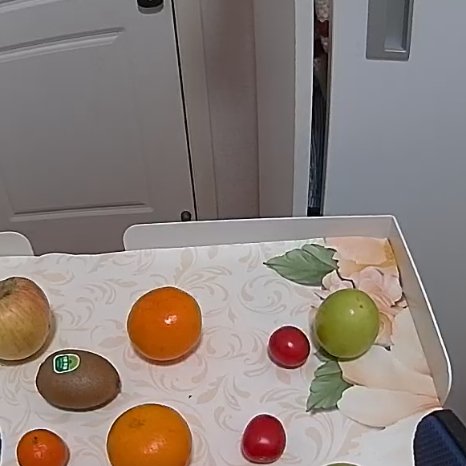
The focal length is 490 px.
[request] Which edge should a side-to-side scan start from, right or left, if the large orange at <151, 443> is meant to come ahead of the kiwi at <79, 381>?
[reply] Right.
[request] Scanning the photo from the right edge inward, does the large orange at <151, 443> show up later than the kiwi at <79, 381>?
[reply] No.
